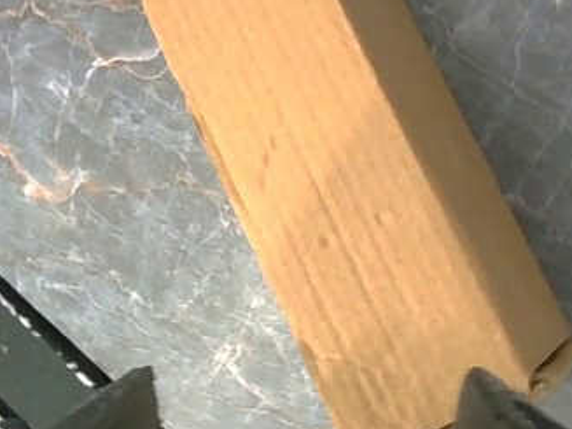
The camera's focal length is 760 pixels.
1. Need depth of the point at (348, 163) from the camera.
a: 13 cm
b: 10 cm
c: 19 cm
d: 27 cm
c
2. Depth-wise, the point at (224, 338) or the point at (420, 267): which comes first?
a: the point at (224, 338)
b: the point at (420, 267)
b
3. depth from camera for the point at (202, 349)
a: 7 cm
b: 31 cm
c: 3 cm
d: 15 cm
b
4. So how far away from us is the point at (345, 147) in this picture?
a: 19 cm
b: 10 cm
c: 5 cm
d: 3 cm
a
